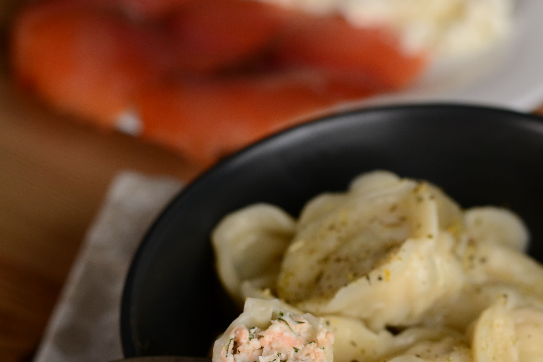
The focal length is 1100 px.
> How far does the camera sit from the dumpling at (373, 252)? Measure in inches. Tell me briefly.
Maybe 10.8 inches.
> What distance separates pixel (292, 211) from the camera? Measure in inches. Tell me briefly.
Maybe 11.9 inches.
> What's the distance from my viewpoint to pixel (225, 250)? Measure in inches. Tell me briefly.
About 11.1 inches from the camera.
